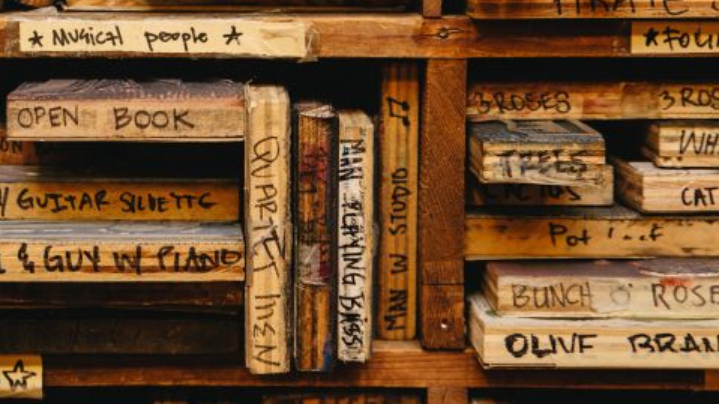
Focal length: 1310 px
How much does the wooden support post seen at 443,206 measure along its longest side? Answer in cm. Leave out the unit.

14.6

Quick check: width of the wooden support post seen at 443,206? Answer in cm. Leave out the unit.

2.3

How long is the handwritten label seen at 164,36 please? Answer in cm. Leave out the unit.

14.4

